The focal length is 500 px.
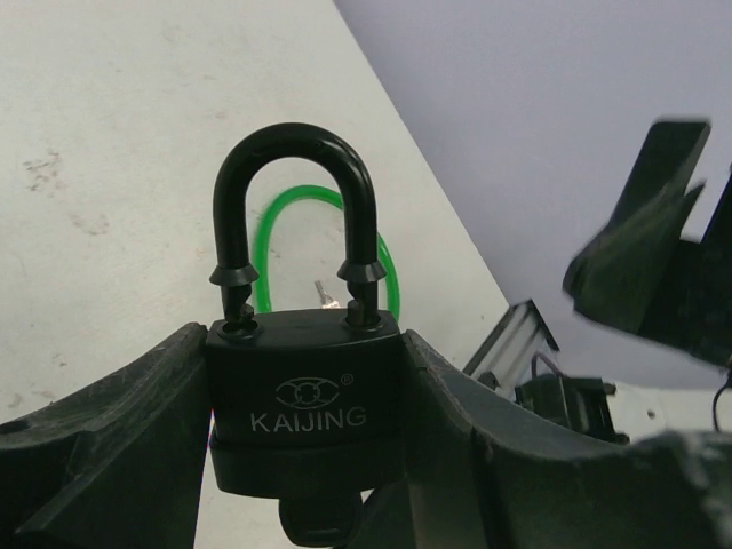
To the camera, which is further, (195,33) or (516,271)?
(516,271)

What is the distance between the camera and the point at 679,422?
45.4 cm

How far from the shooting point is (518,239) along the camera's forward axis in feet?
2.515

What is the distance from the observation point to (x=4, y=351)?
27.0cm

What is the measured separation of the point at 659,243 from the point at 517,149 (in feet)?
1.796

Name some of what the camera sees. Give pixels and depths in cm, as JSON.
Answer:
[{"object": "black padlock", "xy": [303, 395], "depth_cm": 12.4}]

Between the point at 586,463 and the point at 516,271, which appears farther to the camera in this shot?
the point at 516,271

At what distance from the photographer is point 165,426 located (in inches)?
3.71

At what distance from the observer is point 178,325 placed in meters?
0.358

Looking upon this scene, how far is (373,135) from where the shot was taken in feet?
2.165

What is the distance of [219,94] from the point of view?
18.86 inches

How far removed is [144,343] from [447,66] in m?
0.597

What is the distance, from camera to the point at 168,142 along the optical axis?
1.352 ft

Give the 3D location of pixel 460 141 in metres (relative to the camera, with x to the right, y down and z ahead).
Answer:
(0.139, -0.200, 0.759)

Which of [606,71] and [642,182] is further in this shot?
[606,71]

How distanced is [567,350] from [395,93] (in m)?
0.480

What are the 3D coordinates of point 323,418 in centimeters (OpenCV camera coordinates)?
(-1.1, 3.7, 12.5)

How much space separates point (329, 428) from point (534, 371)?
665 mm
